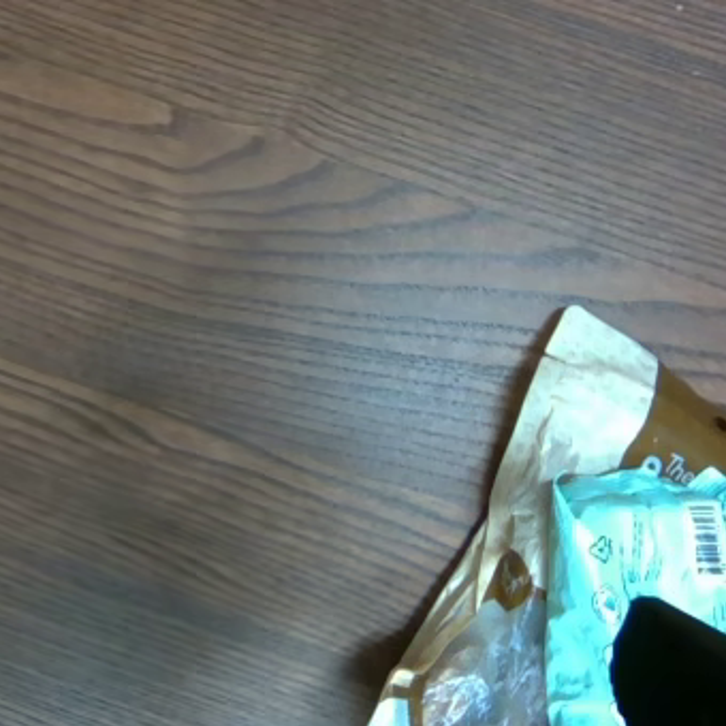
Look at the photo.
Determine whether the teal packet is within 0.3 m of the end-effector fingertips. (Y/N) Y
